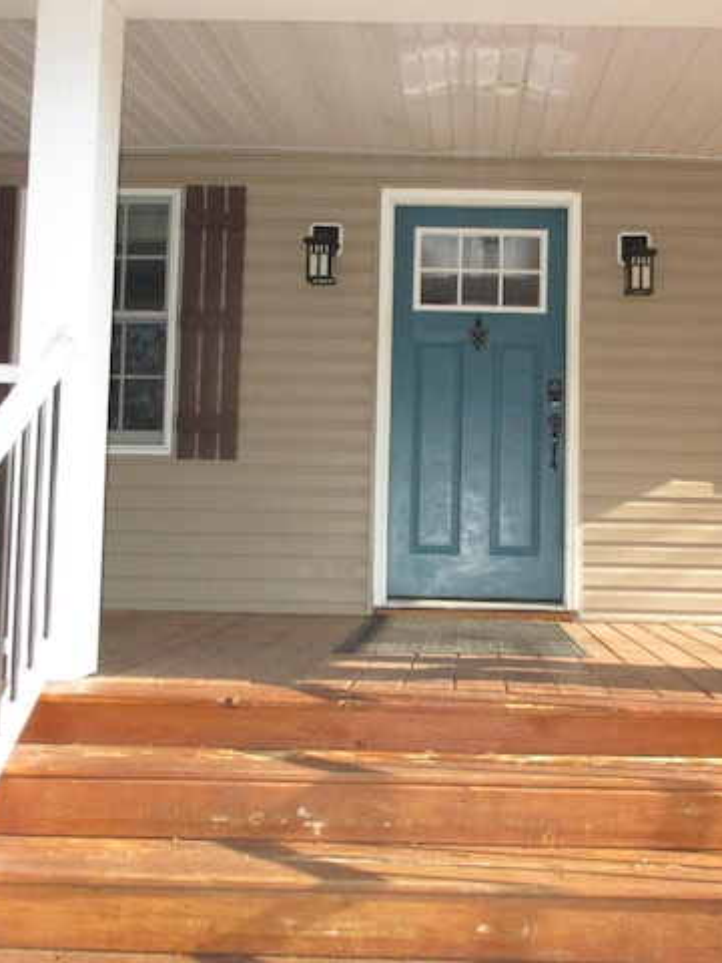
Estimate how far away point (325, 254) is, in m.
4.535
